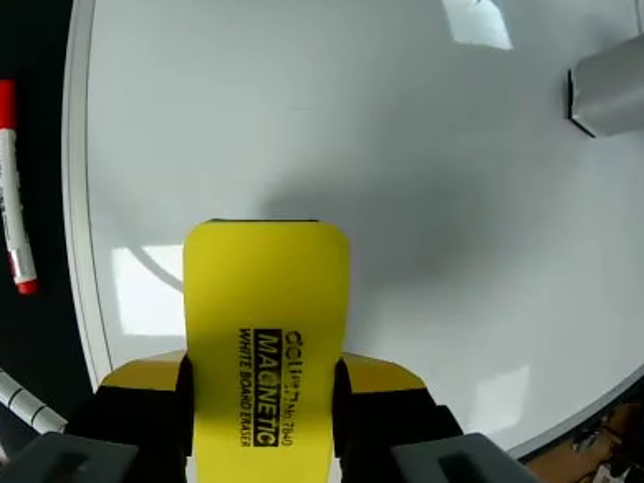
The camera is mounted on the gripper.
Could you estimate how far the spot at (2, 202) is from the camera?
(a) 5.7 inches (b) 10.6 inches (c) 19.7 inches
a
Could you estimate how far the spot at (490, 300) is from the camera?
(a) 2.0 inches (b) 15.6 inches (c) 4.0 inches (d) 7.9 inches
d
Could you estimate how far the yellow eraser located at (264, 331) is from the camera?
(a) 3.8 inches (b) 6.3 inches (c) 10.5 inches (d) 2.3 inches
a
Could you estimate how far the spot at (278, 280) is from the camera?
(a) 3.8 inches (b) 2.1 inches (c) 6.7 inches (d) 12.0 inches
a
